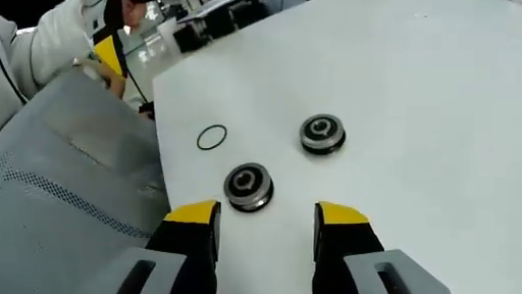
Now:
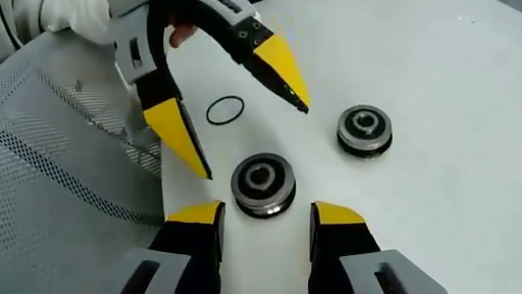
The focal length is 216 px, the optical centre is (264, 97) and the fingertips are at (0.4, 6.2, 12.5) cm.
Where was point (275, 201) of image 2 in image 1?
[257, 196]
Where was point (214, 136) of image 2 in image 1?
[205, 158]
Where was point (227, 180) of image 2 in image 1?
[220, 186]
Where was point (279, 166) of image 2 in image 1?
[258, 171]
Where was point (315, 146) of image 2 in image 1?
[285, 152]
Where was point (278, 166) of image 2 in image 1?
[257, 171]
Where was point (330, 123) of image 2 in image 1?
[295, 132]
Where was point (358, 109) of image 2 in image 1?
[314, 118]
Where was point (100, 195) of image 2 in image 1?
[116, 219]
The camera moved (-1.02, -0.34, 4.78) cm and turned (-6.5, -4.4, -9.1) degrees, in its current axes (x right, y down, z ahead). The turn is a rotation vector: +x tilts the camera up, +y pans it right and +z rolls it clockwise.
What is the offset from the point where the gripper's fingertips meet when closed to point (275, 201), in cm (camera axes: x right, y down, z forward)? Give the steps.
Match in image 1: (257, 196)
Lens distortion: small
With the camera's turn undone = (257, 196) rotated by (6.5, 4.4, 9.1) degrees = (260, 167)
Disparity in y = 167 - 201 = -34 px
Pixels from centre = 167 - 97 = 70 px
Depth = (focal length * move down - pixels from centre * move ahead) / disparity = (216 * (-0.34) - 70 * 4.78) / (-34) = (-73.44 - 334.6) / (-34) = -408.04 / (-34) = 12.0 cm
Right of the camera ~ 0.6 cm
Down from the camera ~ 6.3 cm
Offset = (right, down, depth) - fingertips = (0.6, 6.3, 12.0) - (0.4, 6.2, 12.5) = (0.2, 0.1, -0.5) cm
Between the fingers? yes
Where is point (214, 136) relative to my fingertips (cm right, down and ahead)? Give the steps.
Match in image 1: (205, 158)
Lens distortion: too large to triangulate
Depth ~ 19.8 cm
Right of the camera ~ -4.7 cm
Down from the camera ~ 3.7 cm
Offset = (right, down, depth) - fingertips = (-4.7, 3.7, 19.8) - (0.4, 6.2, 12.5) = (-5.1, -2.5, 7.3) cm
Between the fingers? no
